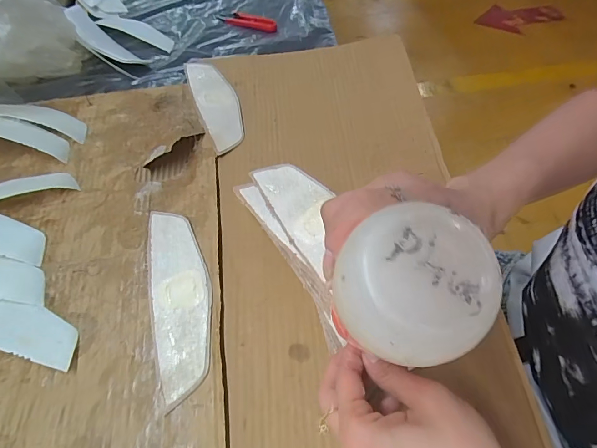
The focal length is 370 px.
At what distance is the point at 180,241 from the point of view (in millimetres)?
342

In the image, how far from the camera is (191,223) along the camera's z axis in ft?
1.172

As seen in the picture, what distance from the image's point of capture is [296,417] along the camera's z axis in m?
0.269

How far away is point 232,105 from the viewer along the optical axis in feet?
1.454

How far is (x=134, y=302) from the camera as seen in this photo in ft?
1.039

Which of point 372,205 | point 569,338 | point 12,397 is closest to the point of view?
point 372,205

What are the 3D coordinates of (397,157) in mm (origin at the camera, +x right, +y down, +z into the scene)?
(106, -71, 394)

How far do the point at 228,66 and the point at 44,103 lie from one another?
236 mm

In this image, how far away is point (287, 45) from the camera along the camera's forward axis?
51.1 centimetres

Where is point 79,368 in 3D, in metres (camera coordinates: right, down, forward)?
(-0.173, 0.114, 0.290)

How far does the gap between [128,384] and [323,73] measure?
40.2cm

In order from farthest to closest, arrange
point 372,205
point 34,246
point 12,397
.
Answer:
point 34,246 → point 12,397 → point 372,205

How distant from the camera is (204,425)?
0.263 m

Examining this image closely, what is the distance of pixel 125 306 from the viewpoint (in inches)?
12.41

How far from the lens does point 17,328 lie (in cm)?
29.7

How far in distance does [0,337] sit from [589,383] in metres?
0.416

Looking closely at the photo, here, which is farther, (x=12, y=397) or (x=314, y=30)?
(x=314, y=30)

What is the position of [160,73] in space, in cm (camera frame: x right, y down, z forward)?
(-18.5, -20.2, 49.3)

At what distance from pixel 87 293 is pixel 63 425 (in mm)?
103

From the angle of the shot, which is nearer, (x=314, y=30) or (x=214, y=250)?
(x=214, y=250)

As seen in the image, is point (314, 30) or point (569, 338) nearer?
point (569, 338)

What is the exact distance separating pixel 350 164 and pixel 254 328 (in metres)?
0.199
